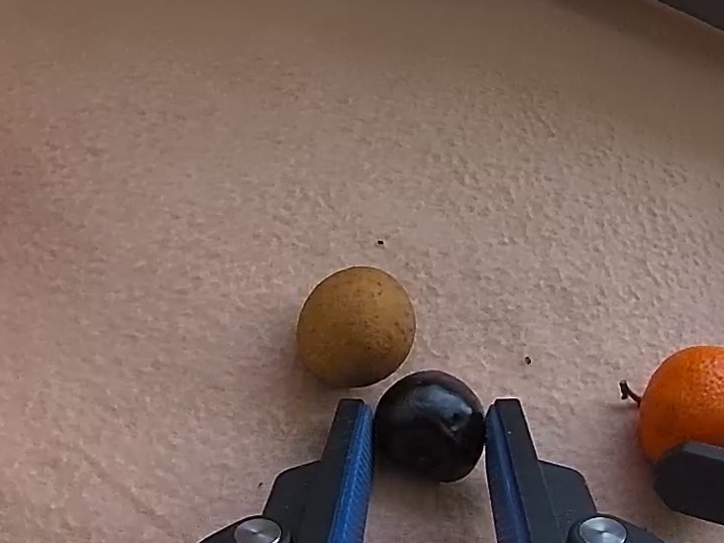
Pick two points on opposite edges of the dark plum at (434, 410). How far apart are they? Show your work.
Actual size ~ 2.2 cm
Endpoints: (413, 475), (447, 374)
Apparent size = sqrt((447 - 413)**2 + (475 - 374)**2) = 107 px
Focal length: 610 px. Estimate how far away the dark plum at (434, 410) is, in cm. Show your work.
Distance from the camera = focal length * actual size / apparent size = 610 * 2.2 / 107 = 12.5 cm
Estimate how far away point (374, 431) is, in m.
0.120
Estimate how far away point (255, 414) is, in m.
0.118
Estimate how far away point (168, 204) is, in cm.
13.9
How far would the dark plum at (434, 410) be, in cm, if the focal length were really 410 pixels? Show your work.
Distance from the camera = focal length * actual size / apparent size = 410 * 2.2 / 107 = 8.4 cm
